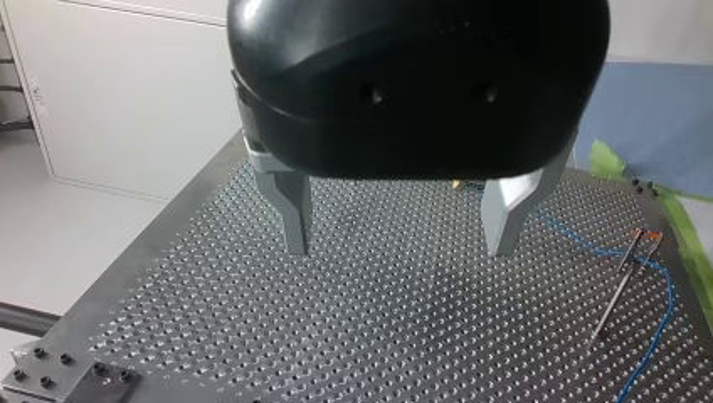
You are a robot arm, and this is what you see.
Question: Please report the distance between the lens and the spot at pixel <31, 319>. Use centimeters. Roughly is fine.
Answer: Somewhere near 62 centimeters.

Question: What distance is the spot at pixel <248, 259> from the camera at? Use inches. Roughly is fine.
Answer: Estimated at 28 inches.

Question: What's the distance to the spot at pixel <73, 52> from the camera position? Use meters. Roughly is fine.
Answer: 1.66 meters from the camera.

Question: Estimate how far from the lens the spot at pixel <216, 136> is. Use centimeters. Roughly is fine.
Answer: About 173 centimeters.

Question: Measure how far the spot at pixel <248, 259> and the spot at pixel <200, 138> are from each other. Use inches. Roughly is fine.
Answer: It comes to 46 inches.

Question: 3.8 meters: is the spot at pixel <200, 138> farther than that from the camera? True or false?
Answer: false

